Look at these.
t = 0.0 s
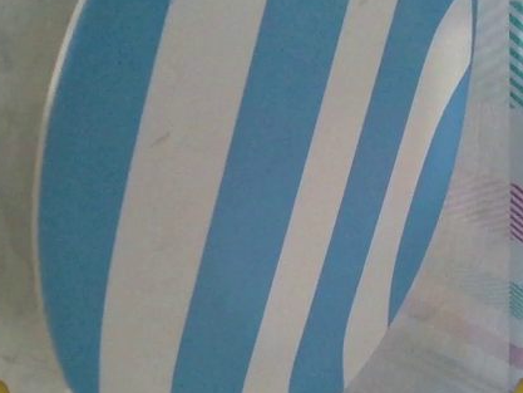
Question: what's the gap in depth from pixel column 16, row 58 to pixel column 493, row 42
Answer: Approx. 0.183 m.

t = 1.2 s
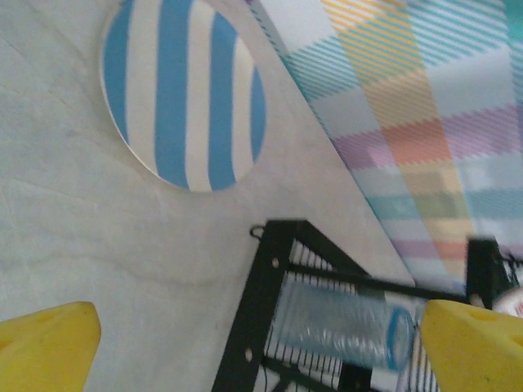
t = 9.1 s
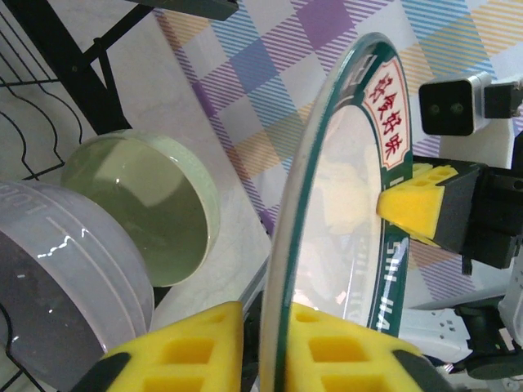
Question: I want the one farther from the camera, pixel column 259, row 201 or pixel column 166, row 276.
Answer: Pixel column 259, row 201.

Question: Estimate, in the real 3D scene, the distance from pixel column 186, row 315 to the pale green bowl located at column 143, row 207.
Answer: Approx. 0.169 m.

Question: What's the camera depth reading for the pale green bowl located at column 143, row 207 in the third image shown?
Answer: Approx. 0.346 m.

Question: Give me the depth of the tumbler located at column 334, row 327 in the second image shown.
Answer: Approx. 0.346 m.

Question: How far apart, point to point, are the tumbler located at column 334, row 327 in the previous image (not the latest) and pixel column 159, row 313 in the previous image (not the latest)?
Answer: Approx. 0.185 m.

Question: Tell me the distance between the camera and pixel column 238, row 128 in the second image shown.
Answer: Approx. 0.377 m.

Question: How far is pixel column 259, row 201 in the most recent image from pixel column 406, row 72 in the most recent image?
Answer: Approx. 0.422 m.

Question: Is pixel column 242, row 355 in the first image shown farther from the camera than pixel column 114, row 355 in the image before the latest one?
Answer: Nope.

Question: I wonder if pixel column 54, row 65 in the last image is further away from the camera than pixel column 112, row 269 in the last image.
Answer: Yep.

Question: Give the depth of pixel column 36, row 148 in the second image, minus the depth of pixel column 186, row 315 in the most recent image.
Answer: -0.189 m.

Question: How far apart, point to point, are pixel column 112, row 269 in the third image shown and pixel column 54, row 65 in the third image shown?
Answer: Approx. 0.308 m.

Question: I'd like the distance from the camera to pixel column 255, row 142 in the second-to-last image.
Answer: Approx. 0.394 m.

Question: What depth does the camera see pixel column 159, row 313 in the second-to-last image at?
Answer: Approx. 0.306 m.

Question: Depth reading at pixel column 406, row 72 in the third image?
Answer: Approx. 0.619 m.

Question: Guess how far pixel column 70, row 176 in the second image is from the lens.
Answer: Approx. 0.253 m.

